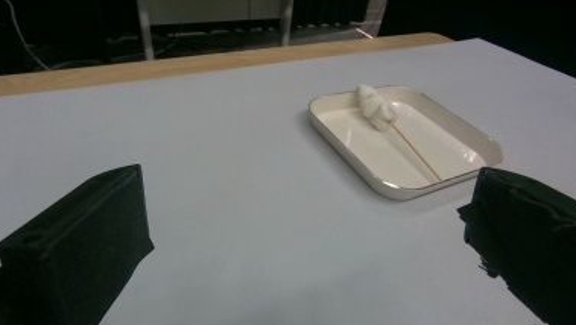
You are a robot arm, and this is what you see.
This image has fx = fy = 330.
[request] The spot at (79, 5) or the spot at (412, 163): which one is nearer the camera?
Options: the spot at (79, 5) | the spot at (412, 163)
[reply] the spot at (412, 163)
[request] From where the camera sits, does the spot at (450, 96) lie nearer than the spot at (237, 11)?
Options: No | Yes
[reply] Yes
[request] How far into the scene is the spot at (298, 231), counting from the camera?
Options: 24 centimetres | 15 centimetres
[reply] 24 centimetres
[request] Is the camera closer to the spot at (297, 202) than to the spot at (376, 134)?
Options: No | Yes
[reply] Yes
